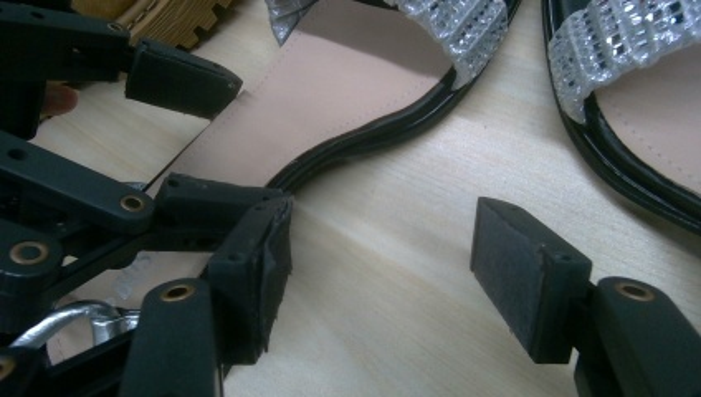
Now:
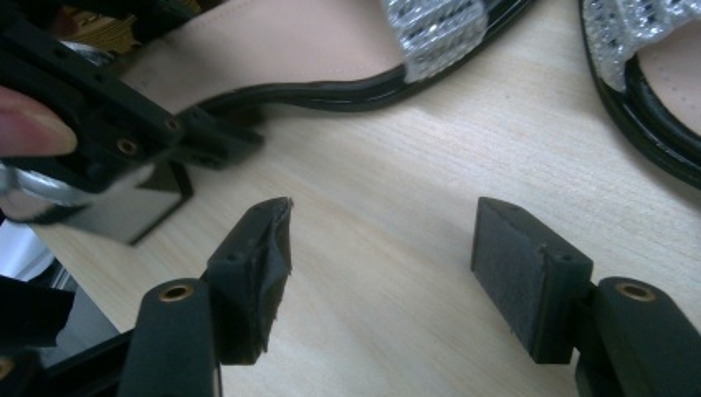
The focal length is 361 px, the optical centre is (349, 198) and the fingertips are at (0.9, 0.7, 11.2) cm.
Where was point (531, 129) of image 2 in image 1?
[507, 157]
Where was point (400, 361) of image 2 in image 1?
[391, 373]
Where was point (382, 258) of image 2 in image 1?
[374, 276]
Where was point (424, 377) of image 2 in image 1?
[413, 388]
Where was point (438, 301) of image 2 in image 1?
[427, 316]
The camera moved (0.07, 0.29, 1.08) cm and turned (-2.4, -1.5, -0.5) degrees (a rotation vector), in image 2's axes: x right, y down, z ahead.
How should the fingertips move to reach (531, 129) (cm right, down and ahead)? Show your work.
Match in image 1: (507, 157)
Lens distortion: small
Corrected for the turn = (507, 157) rotated by (2.4, 1.5, 0.5) degrees = (520, 142)
Parallax in y = 142 − 129 = 13 px
Pixels from centre = 142 − 198 = -56 px
Depth = (focal length × move down − pixels from centre × move ahead) / parallax = (361 × 0.29 − (-56) × 1.08) / 13 = (104.69 − (-60.48)) / 13 = 165.17 / 13 = 12.7 cm
Right of the camera = (x − centre x) × depth / focal length = (531 − 349) × 12.7 / 361 = 6.4 cm
Down from the camera = (y − centre y) × depth / focal length = (129 − 198) × 12.7 / 361 = -2.4 cm
From the fingertips = (right, down, depth) − fingertips = (6.4, -2.4, 12.7) − (0.9, 0.7, 11.2) = (5.5, -3.1, 1.5) cm
Between the fingers? no
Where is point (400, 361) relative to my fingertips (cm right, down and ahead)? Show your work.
Match in image 1: (391, 373)
Lens distortion: small
Corrected for the turn = (391, 373) rotated by (2.4, 1.5, 0.5) degrees = (398, 356)
Parallax in y = 356 − 361 = -5 px, too small to triangulate
Estimated depth ≈ 12.5 cm
Right of the camera = (x − centre x) × depth / focal length = (400 − 349) × 12.5 / 361 = 1.8 cm
Down from the camera = (y − centre y) × depth / focal length = (361 − 198) × 12.5 / 361 = 5.6 cm
From the fingertips = (right, down, depth) − fingertips = (1.8, 5.6, 12.5) − (0.9, 0.7, 11.2) = (0.9, 4.9, 1.3) cm
Between the fingers? no
